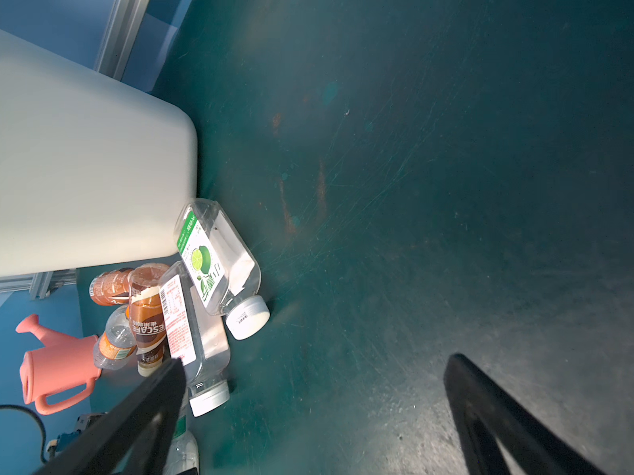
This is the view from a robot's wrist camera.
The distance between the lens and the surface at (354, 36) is 21.8cm.
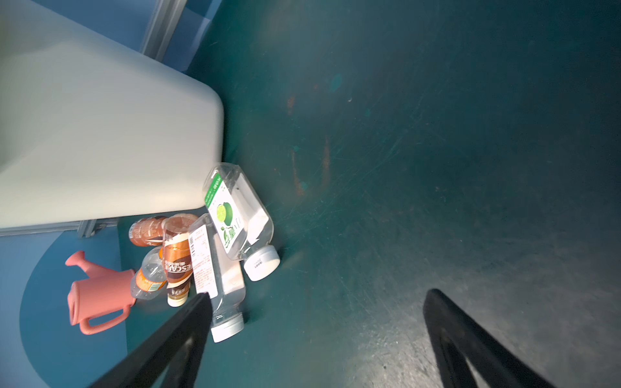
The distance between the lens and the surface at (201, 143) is 32.5cm.
